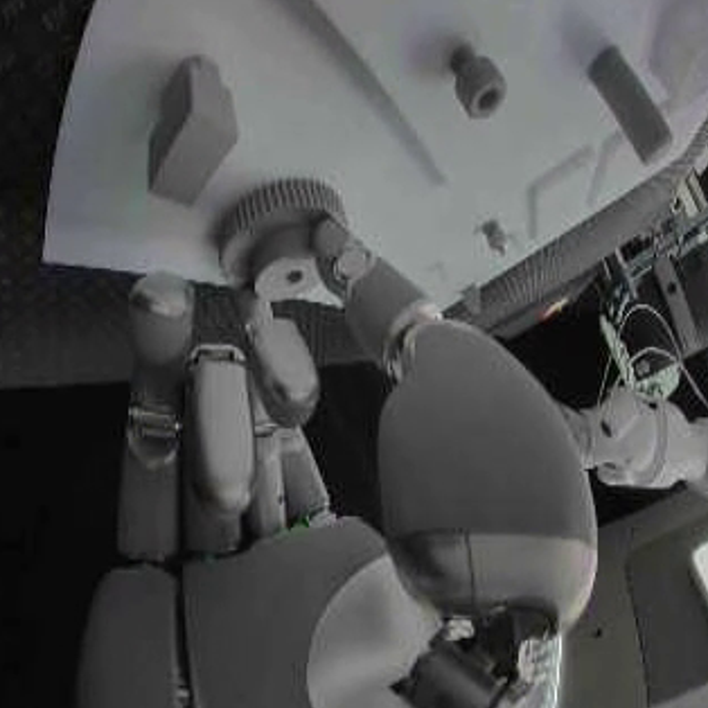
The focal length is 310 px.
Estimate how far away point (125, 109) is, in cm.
6.3
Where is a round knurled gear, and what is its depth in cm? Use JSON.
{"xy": [273, 222], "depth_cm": 11.2}
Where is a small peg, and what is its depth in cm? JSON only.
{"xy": [476, 82], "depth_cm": 6.2}
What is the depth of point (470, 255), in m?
0.25
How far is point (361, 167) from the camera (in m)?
0.12
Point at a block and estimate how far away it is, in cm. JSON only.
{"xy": [190, 122], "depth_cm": 4.9}
